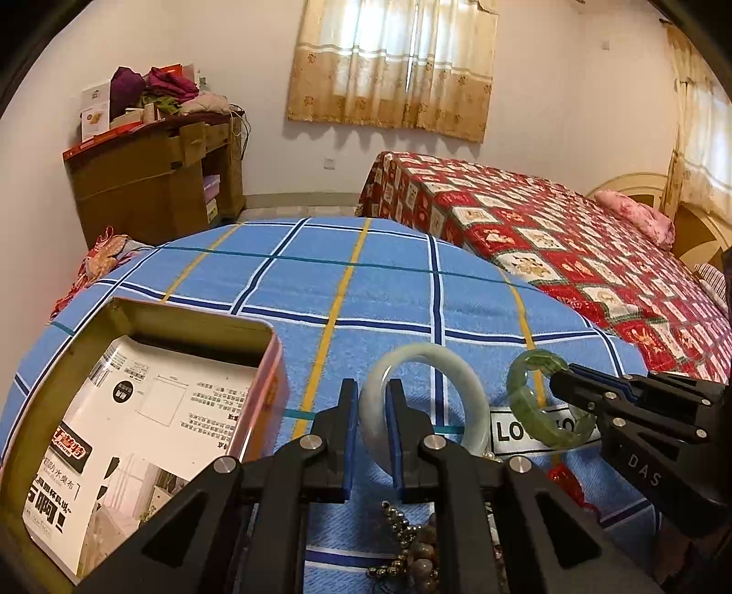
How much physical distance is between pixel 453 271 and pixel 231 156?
180.2cm

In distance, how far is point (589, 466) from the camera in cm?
12.0

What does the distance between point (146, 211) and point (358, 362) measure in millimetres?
1159

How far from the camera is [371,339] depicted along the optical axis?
198 millimetres

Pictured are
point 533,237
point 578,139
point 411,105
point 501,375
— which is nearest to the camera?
point 501,375

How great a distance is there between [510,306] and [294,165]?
2094 mm

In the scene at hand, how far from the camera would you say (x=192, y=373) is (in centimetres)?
15.6

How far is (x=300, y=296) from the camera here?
0.737 feet

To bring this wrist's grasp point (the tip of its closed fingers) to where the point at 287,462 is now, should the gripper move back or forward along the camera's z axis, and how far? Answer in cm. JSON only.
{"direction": "back", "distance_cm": 6.2}

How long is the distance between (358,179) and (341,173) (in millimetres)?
143

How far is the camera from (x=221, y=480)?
0.057 m

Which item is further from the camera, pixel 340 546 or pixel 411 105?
pixel 411 105

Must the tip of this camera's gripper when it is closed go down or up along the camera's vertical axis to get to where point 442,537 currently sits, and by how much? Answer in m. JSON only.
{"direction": "down", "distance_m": 0.017}

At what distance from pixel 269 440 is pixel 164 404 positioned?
0.080m

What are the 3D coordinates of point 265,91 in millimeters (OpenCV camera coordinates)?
(-731, -1571, 1408)

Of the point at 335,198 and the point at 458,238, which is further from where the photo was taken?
the point at 335,198

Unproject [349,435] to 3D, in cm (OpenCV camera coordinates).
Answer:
(-0.6, 3.9, 8.5)

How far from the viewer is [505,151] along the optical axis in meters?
1.910

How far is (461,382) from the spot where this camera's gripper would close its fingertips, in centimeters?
4.7

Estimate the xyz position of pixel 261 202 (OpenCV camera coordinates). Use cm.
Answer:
(-84.5, -88.6, 197.8)

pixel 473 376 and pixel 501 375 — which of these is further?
pixel 501 375

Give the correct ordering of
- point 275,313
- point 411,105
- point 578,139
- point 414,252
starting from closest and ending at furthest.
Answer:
1. point 275,313
2. point 414,252
3. point 411,105
4. point 578,139

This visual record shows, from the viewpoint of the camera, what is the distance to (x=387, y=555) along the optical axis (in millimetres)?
94

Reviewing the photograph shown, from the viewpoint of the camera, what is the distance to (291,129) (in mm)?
1662

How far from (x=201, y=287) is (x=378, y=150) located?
6.819 ft

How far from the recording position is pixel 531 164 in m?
2.005

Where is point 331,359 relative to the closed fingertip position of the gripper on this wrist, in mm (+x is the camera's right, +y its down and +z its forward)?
(-25, -6, 53)
